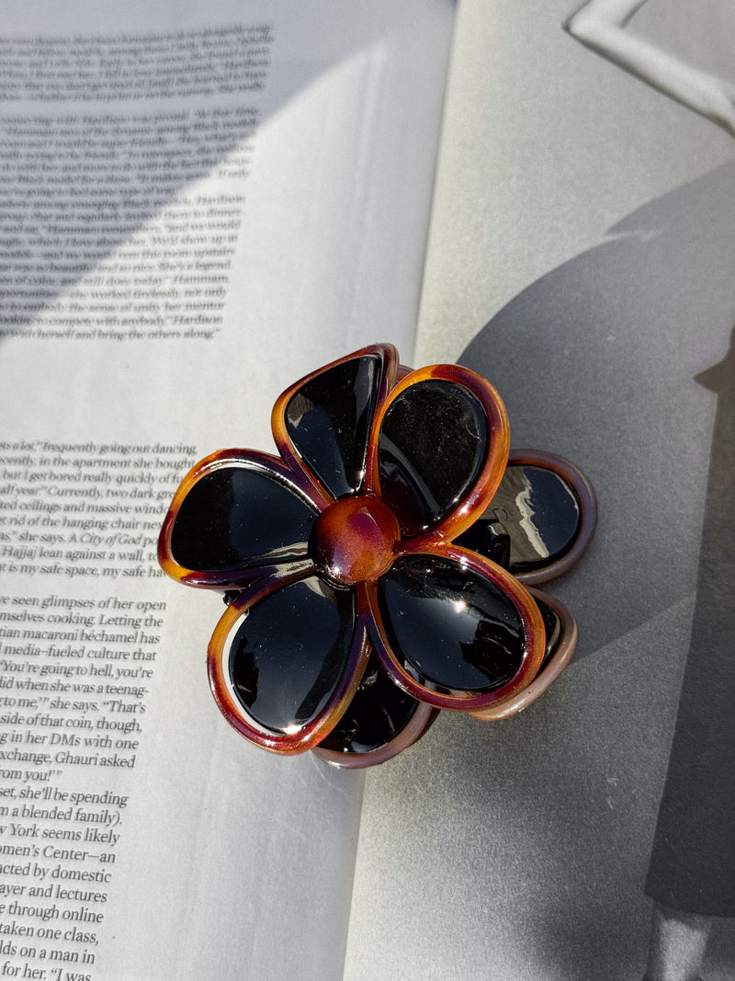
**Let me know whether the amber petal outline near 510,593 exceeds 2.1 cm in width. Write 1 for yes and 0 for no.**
1

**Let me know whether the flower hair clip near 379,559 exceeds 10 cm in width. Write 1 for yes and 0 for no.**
0

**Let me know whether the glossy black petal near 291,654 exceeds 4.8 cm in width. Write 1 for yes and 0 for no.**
0

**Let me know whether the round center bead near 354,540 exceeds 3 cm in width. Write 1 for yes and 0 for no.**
0

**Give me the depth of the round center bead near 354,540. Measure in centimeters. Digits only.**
21.7

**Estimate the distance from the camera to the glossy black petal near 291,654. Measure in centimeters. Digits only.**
22.2

